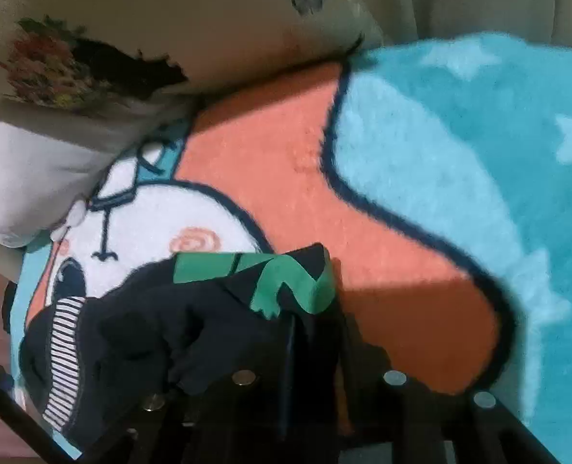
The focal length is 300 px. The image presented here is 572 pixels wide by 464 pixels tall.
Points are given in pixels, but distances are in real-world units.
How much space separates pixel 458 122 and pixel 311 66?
0.380 ft

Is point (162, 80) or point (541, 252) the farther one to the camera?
point (162, 80)

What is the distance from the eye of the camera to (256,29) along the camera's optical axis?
0.496ft

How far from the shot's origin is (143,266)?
0.604ft

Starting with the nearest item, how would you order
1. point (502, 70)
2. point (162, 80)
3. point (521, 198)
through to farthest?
1. point (521, 198)
2. point (502, 70)
3. point (162, 80)

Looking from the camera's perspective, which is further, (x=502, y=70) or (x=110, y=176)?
(x=110, y=176)

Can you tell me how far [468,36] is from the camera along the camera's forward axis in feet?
0.493

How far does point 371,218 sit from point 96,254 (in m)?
0.235

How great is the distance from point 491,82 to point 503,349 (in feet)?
0.486

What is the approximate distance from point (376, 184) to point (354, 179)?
12 mm

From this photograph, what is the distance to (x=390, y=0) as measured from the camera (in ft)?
0.507

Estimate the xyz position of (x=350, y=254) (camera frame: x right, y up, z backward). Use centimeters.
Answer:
(2.9, -1.0, -13.3)

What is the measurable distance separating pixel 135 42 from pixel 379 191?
167mm

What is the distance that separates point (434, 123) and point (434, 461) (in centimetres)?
15.0

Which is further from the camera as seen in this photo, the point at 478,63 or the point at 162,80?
the point at 162,80

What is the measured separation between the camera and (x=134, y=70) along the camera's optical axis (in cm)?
16.2

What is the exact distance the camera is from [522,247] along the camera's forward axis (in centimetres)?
9.8

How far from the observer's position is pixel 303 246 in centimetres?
14.4

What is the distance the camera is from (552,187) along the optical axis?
9.8 centimetres

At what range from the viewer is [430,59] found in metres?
0.153

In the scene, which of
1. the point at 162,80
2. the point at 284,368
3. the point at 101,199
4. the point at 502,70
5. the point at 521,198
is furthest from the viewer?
the point at 101,199

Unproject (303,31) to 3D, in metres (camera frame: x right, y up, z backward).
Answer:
(0.008, 0.131, -0.161)

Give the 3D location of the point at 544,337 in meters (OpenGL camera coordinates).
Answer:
(0.104, -0.043, -0.081)
